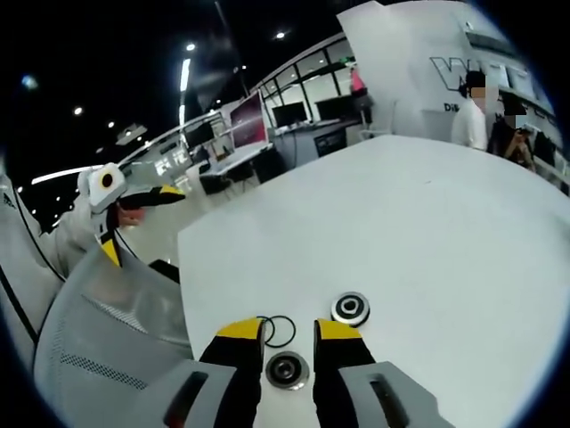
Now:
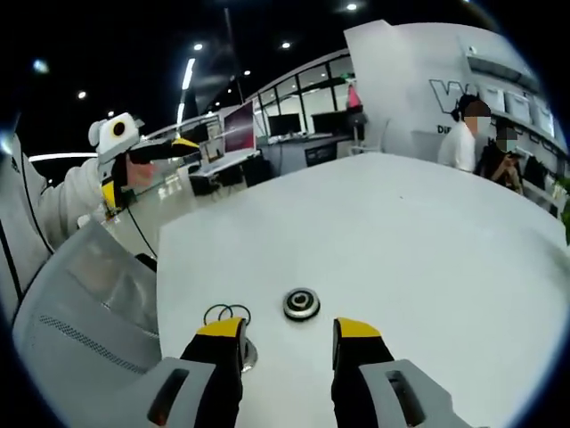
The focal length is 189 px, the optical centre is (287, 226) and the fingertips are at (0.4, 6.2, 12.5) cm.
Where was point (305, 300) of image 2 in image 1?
[355, 306]
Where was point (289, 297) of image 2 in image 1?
[337, 303]
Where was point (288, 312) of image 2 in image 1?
[337, 320]
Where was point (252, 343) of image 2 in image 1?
[304, 359]
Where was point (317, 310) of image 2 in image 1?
[367, 316]
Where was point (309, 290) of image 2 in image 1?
[357, 294]
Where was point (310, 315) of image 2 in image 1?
[360, 322]
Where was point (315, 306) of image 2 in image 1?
[366, 311]
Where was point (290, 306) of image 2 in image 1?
[340, 313]
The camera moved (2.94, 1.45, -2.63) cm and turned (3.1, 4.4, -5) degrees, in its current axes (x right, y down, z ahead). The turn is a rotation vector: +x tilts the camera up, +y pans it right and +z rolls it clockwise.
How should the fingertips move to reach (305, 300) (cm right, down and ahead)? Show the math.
In image 1: (355, 306)
Lens distortion: too large to triangulate
Depth by eye ~ 20.3 cm
Right of the camera ~ 2.0 cm
Down from the camera ~ 8.5 cm
From the fingertips = (right, down, depth) - fingertips = (2.0, 8.5, 20.3) - (0.4, 6.2, 12.5) = (1.6, 2.3, 7.8) cm
Between the fingers? no
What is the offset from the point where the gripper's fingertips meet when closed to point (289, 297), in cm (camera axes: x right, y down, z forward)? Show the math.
In image 1: (337, 303)
Lens distortion: too large to triangulate
Depth by eye ~ 21.2 cm
Right of the camera ~ 0.2 cm
Down from the camera ~ 8.4 cm
From the fingertips = (right, down, depth) - fingertips = (0.2, 8.4, 21.2) - (0.4, 6.2, 12.5) = (-0.2, 2.2, 8.7) cm
Between the fingers? no
